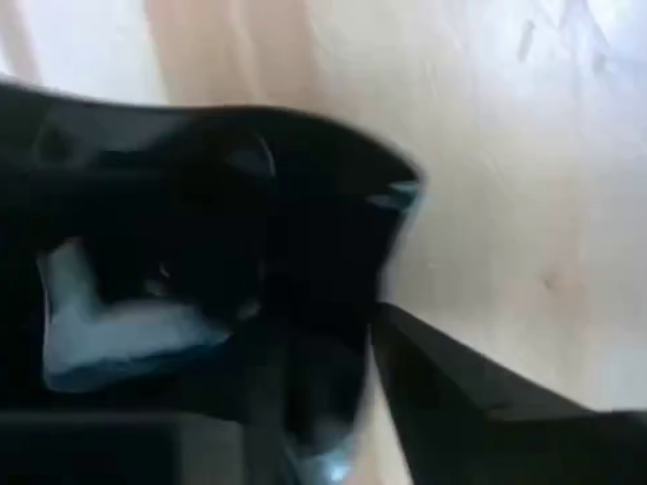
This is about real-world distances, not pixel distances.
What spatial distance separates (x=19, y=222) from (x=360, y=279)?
85 millimetres

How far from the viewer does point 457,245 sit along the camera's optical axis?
0.108 m

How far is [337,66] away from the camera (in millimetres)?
101

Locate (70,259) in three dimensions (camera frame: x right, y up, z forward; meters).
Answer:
(-0.063, -0.004, 0.104)

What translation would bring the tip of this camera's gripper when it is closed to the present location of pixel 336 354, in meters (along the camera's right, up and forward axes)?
(0.002, -0.010, 0.008)

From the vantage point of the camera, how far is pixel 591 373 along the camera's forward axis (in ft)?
0.369

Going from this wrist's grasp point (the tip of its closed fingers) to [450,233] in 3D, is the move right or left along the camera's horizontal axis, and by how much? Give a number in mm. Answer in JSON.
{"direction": "right", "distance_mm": 29}

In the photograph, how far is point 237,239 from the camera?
0.108m

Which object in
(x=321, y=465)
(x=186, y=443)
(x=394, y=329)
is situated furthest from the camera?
(x=321, y=465)

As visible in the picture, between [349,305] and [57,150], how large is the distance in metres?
0.081

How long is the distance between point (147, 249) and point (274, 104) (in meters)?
0.047

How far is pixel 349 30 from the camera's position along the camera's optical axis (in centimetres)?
9.8

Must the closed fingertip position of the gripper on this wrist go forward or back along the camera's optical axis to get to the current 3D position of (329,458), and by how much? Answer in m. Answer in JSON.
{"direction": "forward", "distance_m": 0.019}

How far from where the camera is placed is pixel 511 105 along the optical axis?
9.8 cm

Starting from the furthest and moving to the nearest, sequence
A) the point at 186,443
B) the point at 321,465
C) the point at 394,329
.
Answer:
the point at 321,465, the point at 394,329, the point at 186,443

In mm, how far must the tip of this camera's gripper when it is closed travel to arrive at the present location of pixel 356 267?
15

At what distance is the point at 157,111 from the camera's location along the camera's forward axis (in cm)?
10.6

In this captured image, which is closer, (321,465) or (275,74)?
(275,74)

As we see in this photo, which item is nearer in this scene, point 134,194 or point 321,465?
point 134,194

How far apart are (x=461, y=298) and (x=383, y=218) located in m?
0.029

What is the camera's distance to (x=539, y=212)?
0.103m

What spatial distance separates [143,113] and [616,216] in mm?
112

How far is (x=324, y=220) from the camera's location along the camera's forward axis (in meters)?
0.107

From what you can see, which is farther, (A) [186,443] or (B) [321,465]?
(B) [321,465]

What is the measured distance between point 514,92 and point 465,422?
7.0cm

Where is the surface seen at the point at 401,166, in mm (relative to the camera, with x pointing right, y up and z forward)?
(18, 18, 104)

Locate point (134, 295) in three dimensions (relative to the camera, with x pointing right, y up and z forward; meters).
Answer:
(-0.048, -0.013, 0.107)
